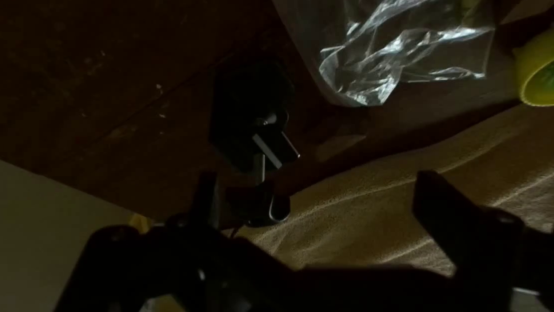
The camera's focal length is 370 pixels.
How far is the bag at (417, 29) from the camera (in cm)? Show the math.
Actual size ≈ 13.3 cm
Opposite edges: (286, 29), (494, 29)
Size in pixels = 494 - 286 = 208 px
Distance = focal length * actual size / size in pixels = 370 * 13.3 / 208 = 23.7 cm
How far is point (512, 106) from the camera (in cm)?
32.4
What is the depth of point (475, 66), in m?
0.258
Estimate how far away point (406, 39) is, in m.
0.241
